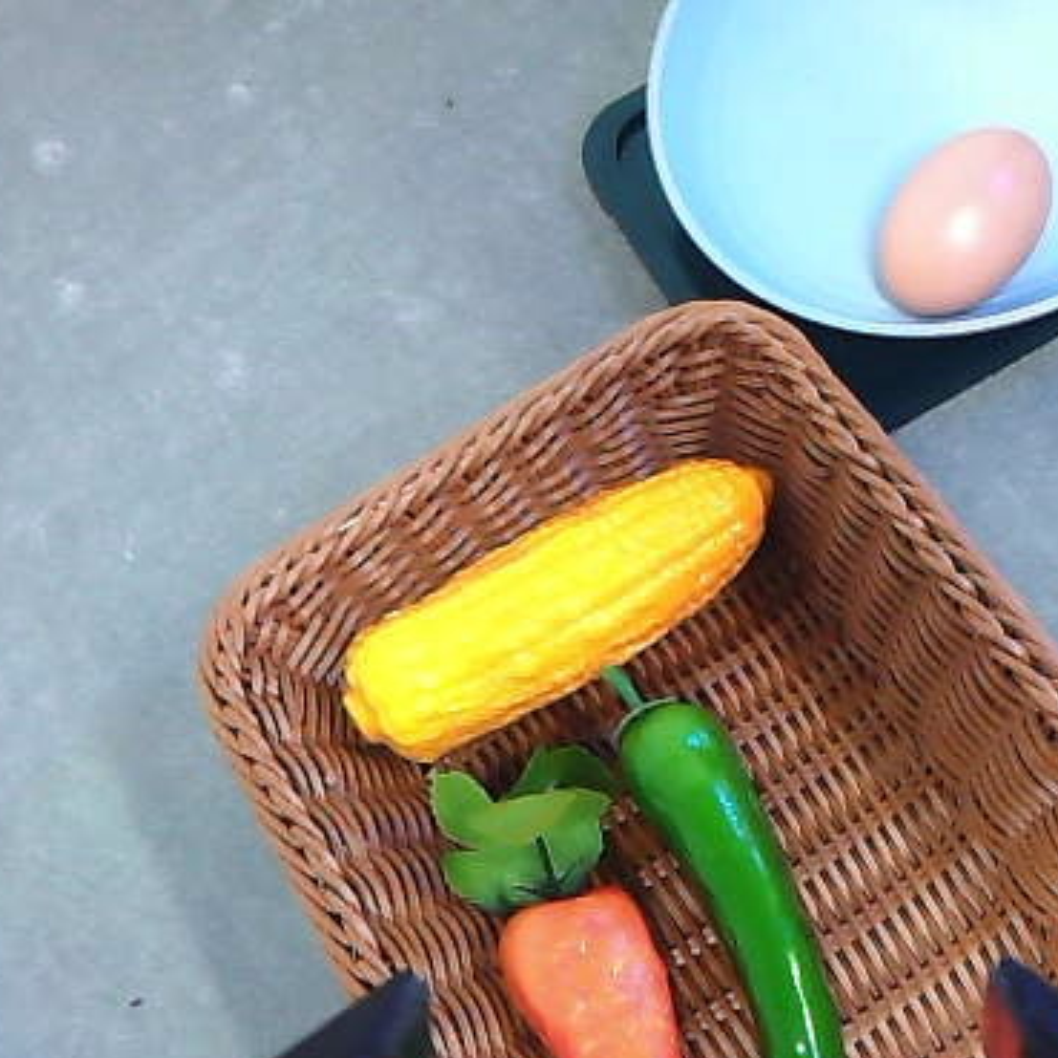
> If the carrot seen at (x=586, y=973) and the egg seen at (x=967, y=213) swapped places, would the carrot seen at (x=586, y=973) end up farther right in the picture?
Yes
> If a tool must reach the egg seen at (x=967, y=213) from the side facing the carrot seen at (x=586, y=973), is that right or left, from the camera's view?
Left
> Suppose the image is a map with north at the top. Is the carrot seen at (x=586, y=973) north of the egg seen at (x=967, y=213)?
No
